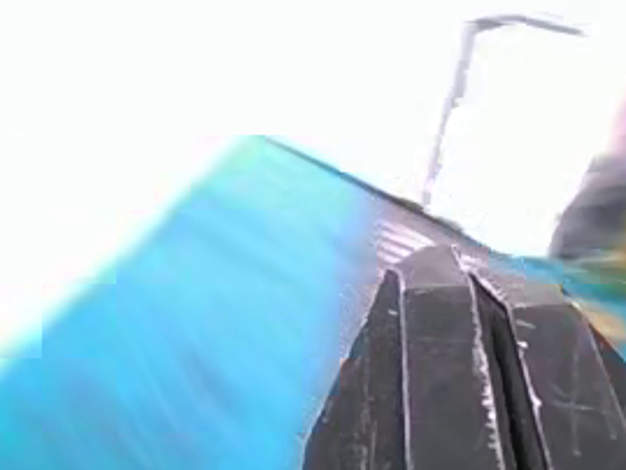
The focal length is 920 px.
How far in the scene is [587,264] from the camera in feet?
1.662

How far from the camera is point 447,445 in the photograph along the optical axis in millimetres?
62

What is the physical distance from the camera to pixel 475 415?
6.4 cm

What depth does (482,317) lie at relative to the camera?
2.97 inches

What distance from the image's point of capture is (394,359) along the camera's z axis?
0.072 metres

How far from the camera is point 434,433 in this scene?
0.063 m

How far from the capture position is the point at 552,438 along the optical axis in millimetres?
63

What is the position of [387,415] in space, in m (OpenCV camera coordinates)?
(0.006, 0.013, 0.067)

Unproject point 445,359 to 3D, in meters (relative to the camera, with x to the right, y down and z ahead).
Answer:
(0.010, 0.009, 0.069)

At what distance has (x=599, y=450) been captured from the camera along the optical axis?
0.062m

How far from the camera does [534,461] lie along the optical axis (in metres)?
0.063
